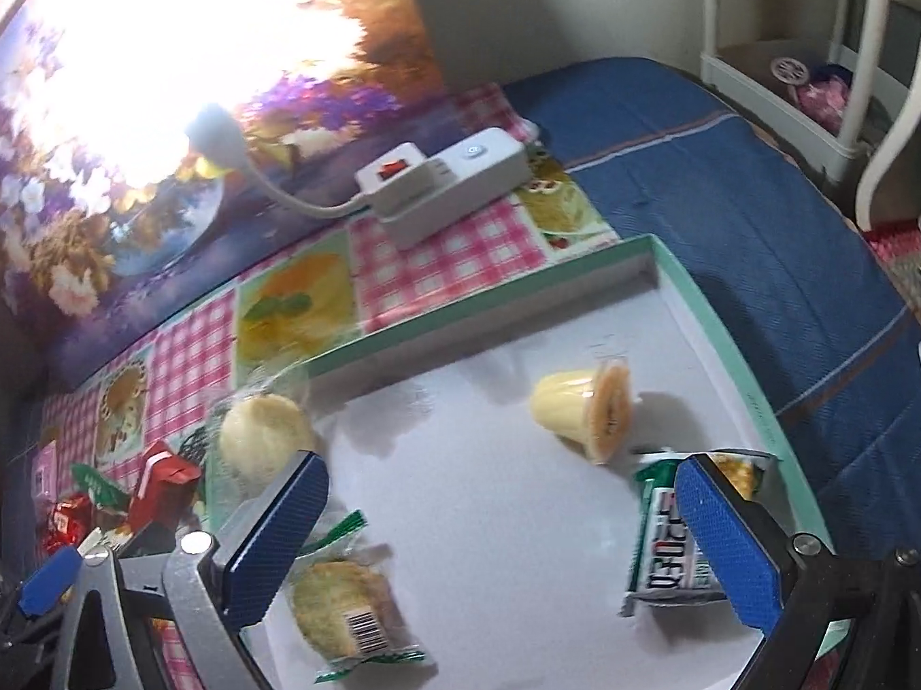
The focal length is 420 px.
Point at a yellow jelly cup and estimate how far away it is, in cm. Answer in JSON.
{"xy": [586, 407], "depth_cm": 16.6}
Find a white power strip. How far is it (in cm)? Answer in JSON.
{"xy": [450, 179], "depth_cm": 27.6}
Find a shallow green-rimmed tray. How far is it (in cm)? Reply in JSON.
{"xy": [490, 521], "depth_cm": 18.7}
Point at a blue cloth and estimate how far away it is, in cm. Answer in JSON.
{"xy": [729, 193], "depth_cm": 25.7}
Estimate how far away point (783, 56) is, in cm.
36.2
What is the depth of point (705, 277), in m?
0.230
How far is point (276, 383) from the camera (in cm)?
20.0
